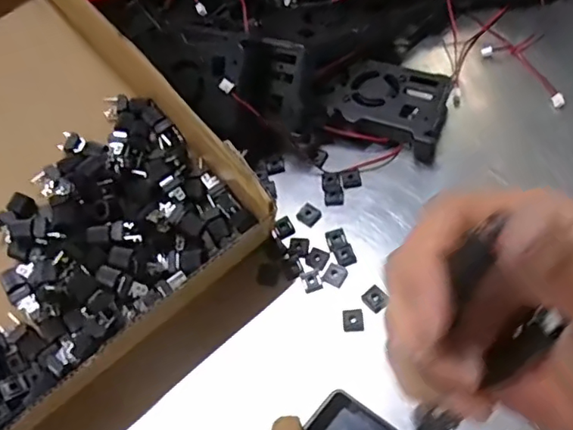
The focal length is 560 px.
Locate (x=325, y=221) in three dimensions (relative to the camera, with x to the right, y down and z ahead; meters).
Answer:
(0.027, 0.004, 0.382)

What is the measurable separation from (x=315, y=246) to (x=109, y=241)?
0.431ft

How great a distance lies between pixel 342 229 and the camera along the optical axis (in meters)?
0.376

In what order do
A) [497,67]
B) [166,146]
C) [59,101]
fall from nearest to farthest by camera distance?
1. [166,146]
2. [497,67]
3. [59,101]

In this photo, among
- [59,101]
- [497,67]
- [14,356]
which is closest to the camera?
[14,356]

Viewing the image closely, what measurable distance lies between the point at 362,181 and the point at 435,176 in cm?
5.2

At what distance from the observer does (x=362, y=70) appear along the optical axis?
428 mm

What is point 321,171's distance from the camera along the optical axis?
405 millimetres

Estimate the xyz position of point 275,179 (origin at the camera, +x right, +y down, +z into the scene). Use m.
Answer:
(-0.008, -0.027, 0.412)

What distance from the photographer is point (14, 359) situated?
34.7 centimetres

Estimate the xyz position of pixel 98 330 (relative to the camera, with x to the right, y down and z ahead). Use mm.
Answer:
(-110, 68, 333)

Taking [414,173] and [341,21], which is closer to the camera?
[414,173]

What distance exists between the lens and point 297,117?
0.399m

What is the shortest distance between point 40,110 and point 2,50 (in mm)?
72

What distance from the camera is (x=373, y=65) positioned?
1.413 feet

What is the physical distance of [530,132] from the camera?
392 millimetres

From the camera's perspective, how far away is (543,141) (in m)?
0.385

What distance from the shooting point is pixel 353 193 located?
39.3cm

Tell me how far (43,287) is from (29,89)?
14.72 inches

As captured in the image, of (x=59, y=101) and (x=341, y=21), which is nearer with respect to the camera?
(x=341, y=21)
